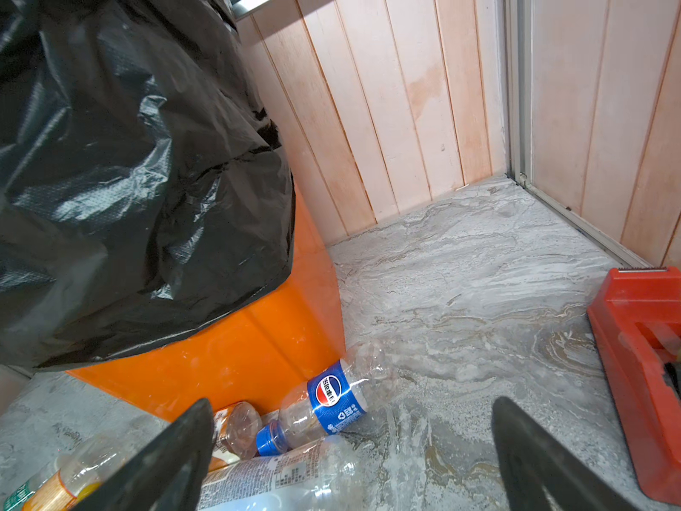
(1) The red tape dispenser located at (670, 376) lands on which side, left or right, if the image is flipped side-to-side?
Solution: Left.
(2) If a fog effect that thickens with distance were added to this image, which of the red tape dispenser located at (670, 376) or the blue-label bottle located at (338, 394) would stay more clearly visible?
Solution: The red tape dispenser.
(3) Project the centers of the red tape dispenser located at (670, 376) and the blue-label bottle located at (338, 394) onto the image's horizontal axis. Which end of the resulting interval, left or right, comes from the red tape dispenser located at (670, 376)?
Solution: Right.
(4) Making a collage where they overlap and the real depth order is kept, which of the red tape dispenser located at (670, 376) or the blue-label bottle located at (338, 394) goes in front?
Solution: The red tape dispenser.
